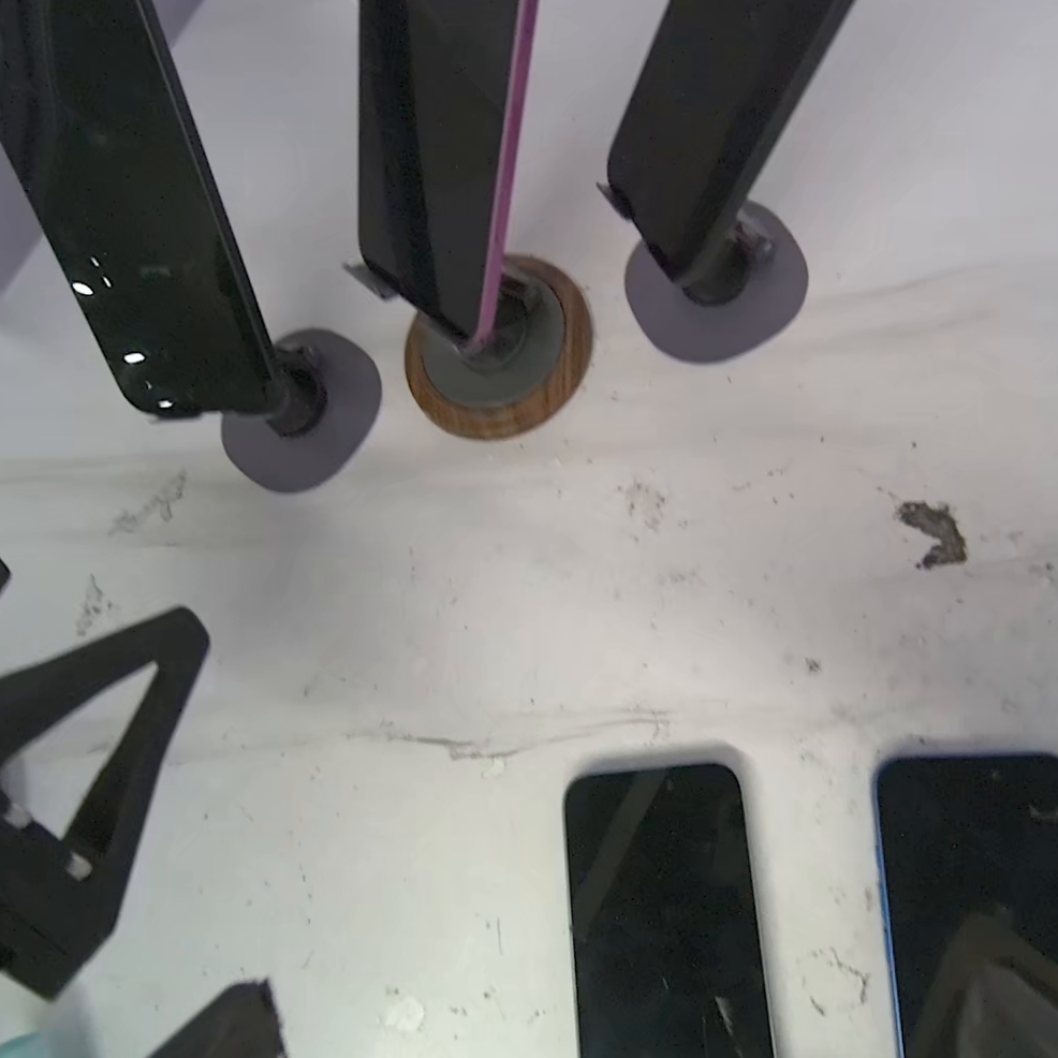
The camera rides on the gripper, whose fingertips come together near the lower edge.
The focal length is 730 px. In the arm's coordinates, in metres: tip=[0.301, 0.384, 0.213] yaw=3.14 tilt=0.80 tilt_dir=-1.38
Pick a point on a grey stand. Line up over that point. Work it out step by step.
Grey stand: pixel (290, 466)
Where the gripper would land: (699, 905)
Offset right in the picture ≈ -0.194 m
Offset up in the picture ≈ 0.189 m
Picture right, in the arm's axes = (cos(yaw), sin(yaw)) = (cos(3.14), sin(3.14)) = (-1.000, 0.002)
Picture up, in the arm's axes = (-sin(yaw), cos(yaw)) = (-0.002, -1.000)
Move = offset right × picture right + offset up × picture up = -0.194 × (-1.000, 0.002) + 0.189 × (-0.002, -1.000) = (0.194, -0.189) m
New position = tip + move = (0.301, 0.384) + (0.194, -0.189) = (0.495, 0.195) m
Distance to move = √(0.194² + (-0.189)²) = 0.271 m
Already lined up (within 0.02 m)? 0.271 ≥ 0.02, so no
